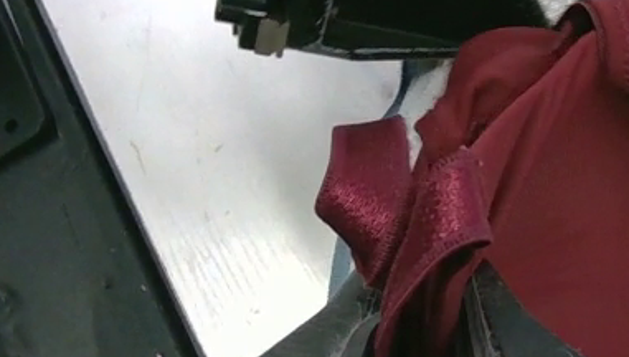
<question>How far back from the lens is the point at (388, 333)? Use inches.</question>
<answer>about 4.0 inches</answer>
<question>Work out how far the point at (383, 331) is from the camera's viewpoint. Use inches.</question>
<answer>about 4.0 inches</answer>
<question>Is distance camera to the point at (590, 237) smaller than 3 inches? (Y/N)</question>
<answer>N</answer>
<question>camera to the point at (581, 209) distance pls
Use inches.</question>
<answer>about 6.4 inches</answer>
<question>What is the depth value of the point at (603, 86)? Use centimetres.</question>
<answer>about 15.5 centimetres</answer>
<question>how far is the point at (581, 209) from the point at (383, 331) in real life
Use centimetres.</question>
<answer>about 8.2 centimetres</answer>
